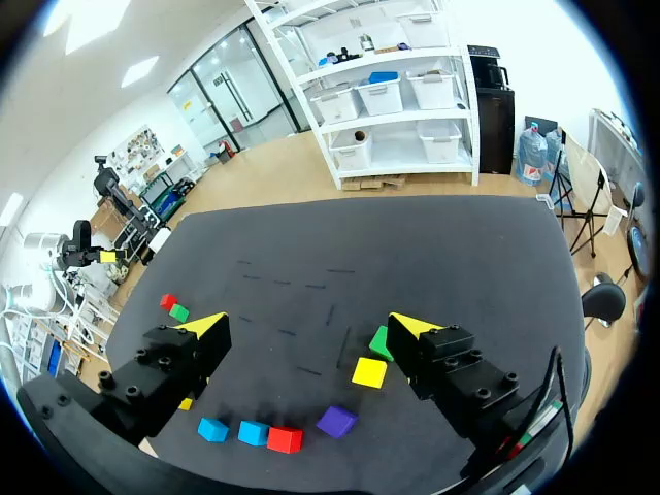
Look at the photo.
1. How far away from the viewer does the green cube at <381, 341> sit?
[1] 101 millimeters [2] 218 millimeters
[2] 218 millimeters
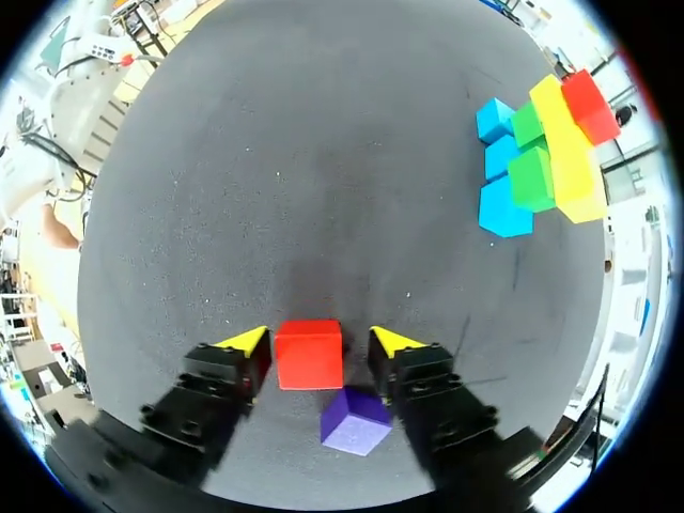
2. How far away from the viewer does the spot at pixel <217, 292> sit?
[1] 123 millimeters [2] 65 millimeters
[1] 123 millimeters
